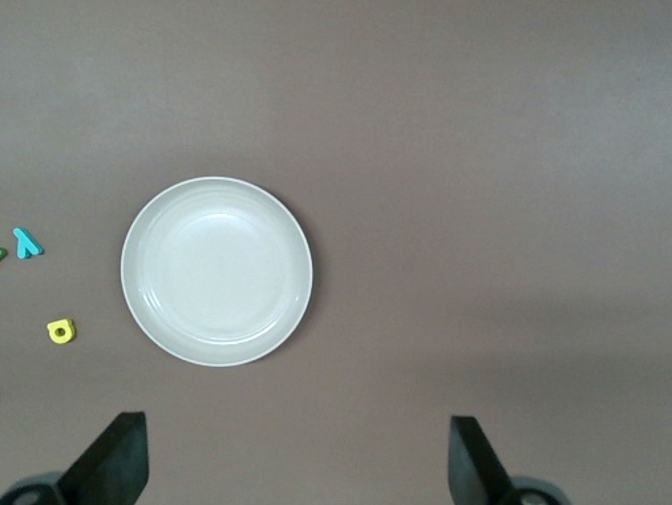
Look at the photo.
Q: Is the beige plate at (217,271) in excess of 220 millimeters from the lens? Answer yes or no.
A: yes
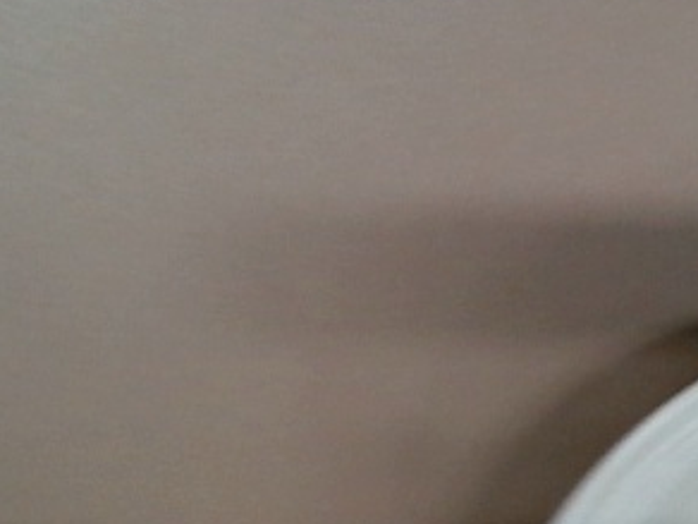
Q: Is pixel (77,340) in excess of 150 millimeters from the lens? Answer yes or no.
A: yes
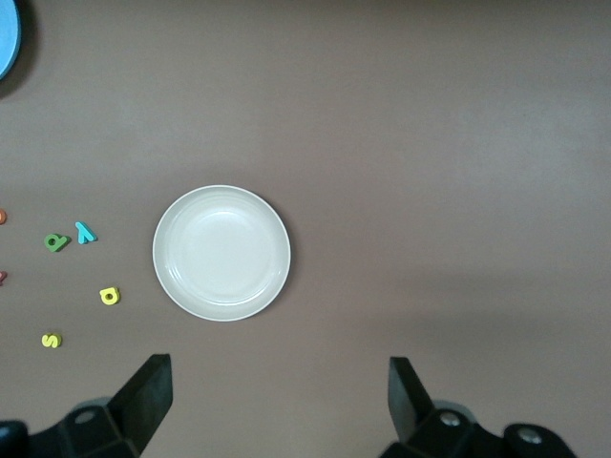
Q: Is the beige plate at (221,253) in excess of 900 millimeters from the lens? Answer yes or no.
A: no
